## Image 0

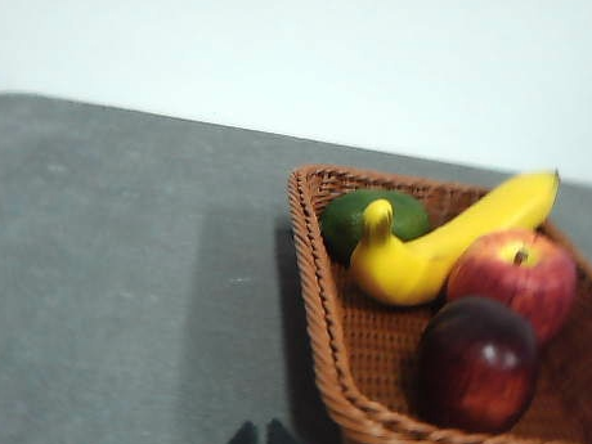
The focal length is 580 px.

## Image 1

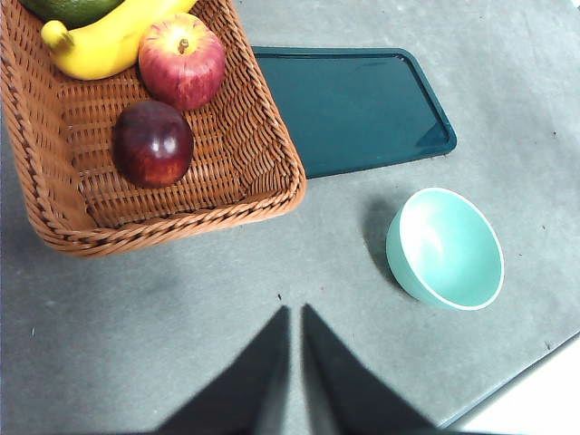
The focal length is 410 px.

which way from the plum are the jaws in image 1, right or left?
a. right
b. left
a
